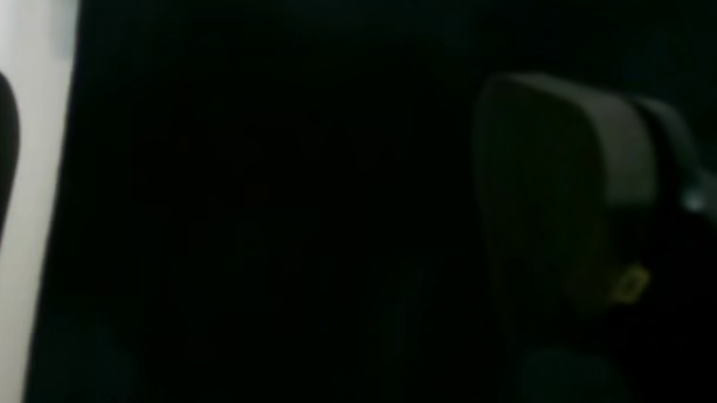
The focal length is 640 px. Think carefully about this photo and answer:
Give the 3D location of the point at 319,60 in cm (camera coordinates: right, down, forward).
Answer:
(-1.0, -3.4, 15.1)

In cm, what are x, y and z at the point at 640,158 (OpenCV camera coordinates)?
(3.0, -0.5, 7.5)

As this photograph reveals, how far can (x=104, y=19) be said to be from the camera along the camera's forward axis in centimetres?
14.1

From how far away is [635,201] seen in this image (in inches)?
2.93

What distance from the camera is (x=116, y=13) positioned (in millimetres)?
141

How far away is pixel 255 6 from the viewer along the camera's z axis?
148mm

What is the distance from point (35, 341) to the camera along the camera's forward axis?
137 mm

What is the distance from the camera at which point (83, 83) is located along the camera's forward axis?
0.140 meters

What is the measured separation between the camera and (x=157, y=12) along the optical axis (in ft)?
0.468

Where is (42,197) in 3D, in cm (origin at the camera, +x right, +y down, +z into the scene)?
(-7.4, -0.1, 14.0)

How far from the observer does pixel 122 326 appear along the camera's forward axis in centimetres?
14.0

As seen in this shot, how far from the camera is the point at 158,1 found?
0.143 m
